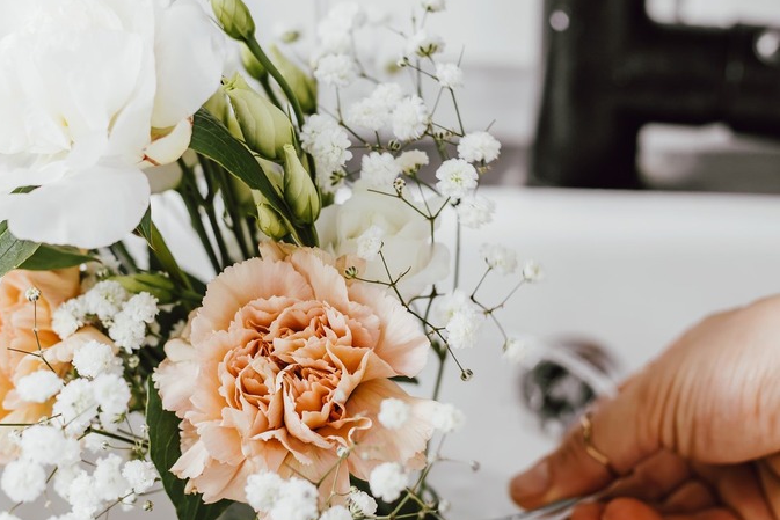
**Jaw opening for the peach carnation at (x=291, y=376)? Measure in centimetres. Just the number.**
6.6

**In this picture, how far from the camera is the peach carnation at (x=291, y=376)? Measure in centimetres. Just the number.**
50.6

**Estimate the true distance between the black faucet base at (x=588, y=65) and the peach carnation at (x=291, y=376). Measure in centimetres. Just the number.**
31.4

